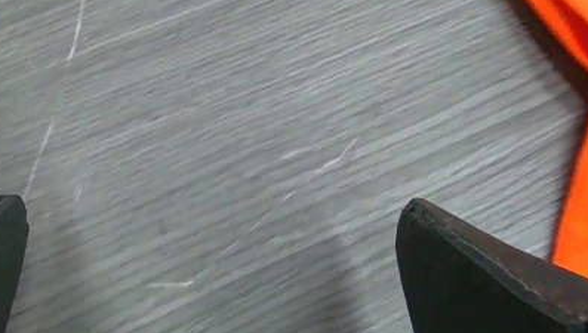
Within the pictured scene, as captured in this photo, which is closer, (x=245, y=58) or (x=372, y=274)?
(x=372, y=274)

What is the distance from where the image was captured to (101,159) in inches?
7.55

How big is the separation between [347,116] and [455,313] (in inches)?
3.87

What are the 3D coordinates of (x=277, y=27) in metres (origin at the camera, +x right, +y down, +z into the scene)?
(-0.006, -0.048, 0.218)

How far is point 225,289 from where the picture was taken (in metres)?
0.180

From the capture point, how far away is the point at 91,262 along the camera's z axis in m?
0.179

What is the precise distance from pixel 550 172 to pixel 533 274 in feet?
0.372

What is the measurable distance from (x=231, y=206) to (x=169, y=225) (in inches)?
0.76

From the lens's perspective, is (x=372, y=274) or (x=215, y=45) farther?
(x=215, y=45)

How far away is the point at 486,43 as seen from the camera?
0.733 ft

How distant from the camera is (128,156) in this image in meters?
0.193

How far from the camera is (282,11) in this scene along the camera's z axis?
0.726ft

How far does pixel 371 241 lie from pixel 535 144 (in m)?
0.063

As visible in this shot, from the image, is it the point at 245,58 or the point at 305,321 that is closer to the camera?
the point at 305,321

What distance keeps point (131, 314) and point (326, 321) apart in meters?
0.054

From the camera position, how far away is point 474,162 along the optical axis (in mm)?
205

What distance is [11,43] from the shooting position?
20.5cm

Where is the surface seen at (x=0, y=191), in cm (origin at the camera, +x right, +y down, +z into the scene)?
(-8.8, 0.8, 18.4)

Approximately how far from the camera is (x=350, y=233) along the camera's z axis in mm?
191

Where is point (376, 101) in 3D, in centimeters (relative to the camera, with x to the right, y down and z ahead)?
(2.6, -2.1, 21.0)

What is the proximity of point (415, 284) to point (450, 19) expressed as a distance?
11.7 centimetres
